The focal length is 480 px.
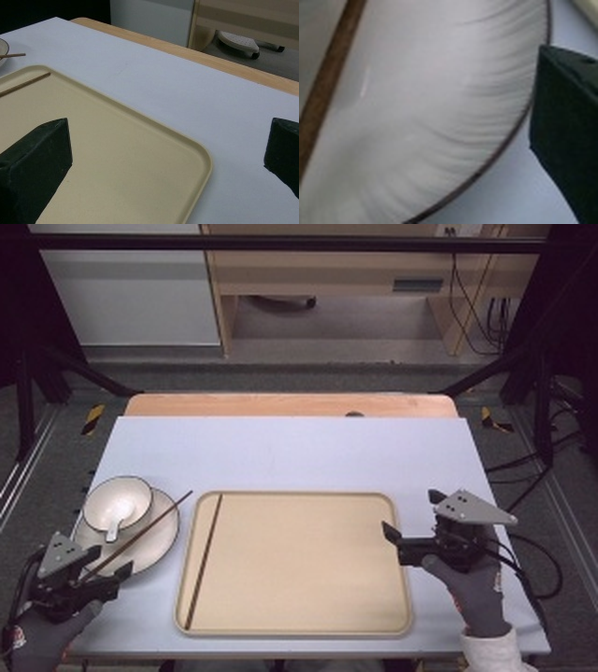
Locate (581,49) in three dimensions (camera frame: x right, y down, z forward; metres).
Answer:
(0.050, -0.025, 0.195)

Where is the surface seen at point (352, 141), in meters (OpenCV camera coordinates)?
(-0.032, 0.010, 0.159)

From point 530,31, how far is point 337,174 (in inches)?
3.08

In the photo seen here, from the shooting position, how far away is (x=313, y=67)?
169 mm

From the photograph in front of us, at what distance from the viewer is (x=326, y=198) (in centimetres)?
14.4

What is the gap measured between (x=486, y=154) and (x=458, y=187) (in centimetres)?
1.3

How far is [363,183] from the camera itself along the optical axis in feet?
0.487

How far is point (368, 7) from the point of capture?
182mm

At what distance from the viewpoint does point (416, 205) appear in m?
0.131

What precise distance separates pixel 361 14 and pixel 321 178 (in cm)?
6.2

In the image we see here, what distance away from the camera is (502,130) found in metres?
0.143

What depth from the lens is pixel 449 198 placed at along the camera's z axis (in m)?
0.129

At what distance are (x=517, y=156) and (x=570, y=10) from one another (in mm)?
70

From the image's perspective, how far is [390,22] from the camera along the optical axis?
18.1 cm

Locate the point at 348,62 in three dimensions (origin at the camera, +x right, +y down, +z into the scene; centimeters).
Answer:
(-3.7, -1.8, 17.1)

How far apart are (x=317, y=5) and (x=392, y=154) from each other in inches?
2.11

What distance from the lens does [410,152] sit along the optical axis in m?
0.156
